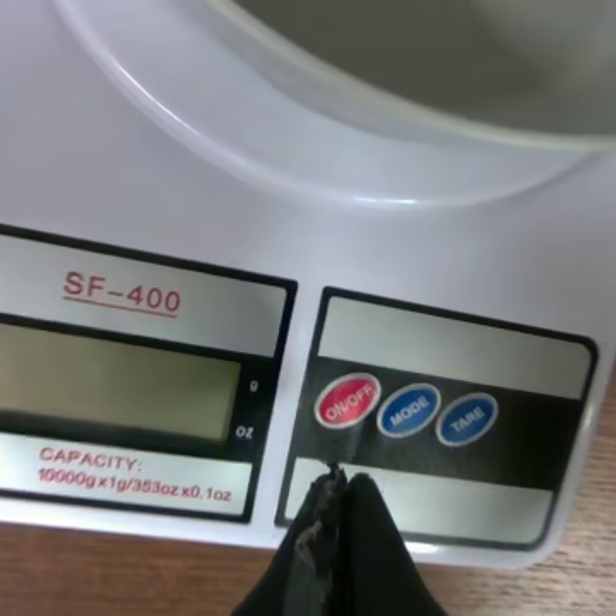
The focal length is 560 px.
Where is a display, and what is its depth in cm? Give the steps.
Location: (52, 375)
Endpoints: (101, 421), (111, 343)
Apparent size = sqrt((111 - 101)^2 + (421 - 343)^2) = 79 px
Actual size ≈ 1.7 cm
Depth = focal length * actual size / apparent size = 560 * 1.7 / 79 = 12.1 cm
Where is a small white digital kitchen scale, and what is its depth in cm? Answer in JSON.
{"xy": [223, 308], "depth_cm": 11.7}
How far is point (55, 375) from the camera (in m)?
0.11
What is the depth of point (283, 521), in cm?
12.7
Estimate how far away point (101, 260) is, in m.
0.11
